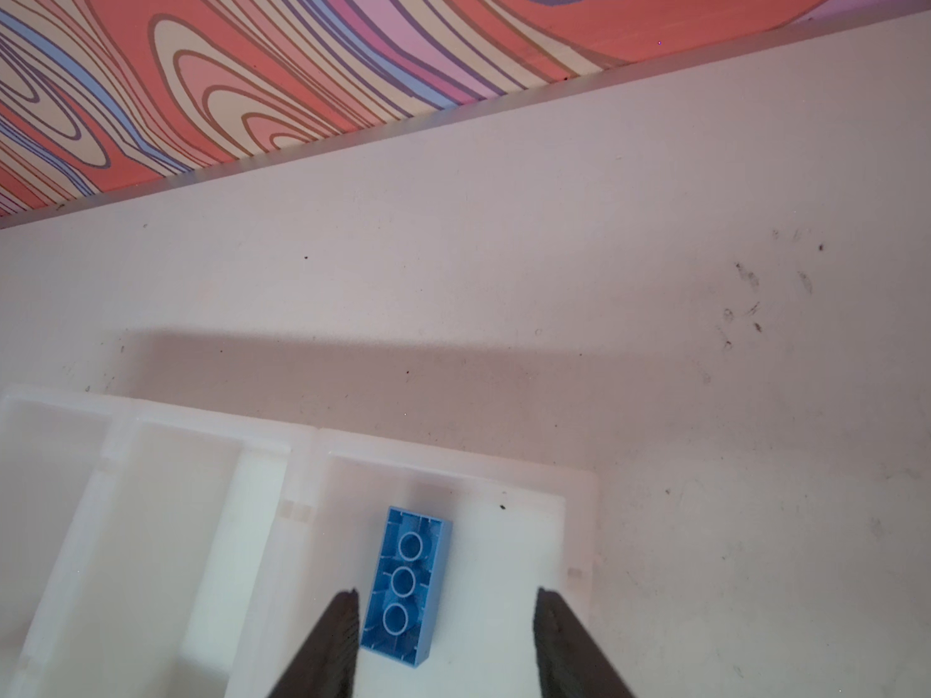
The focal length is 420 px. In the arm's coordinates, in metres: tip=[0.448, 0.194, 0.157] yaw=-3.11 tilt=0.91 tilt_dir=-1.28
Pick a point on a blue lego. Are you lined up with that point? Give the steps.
Blue lego: pixel (403, 605)
Spot straight below the gripper: (520, 584)
Offset right in the image ~ -0.053 m
Offset up in the image ~ -0.007 m
Image right, in the arm's axes = (cos(yaw), sin(yaw)) = (cos(-3.11), sin(-3.11)) = (-1.000, -0.032)
Image up, in the arm's axes = (-sin(yaw), cos(yaw)) = (0.032, -1.000)
Move = offset right * image right + offset up * image up = -0.053 * (-1.000, -0.032) + (-0.007) * (0.032, -1.000) = (0.053, 0.009) m
Target = tip + move = (0.448, 0.194) + (0.053, 0.009) = (0.501, 0.203) m
Distance to move = sqrt(0.053**2 + 0.009**2) = 0.054 m
Lined up (within 0.02 m)? 0.054 >= 0.02, so no
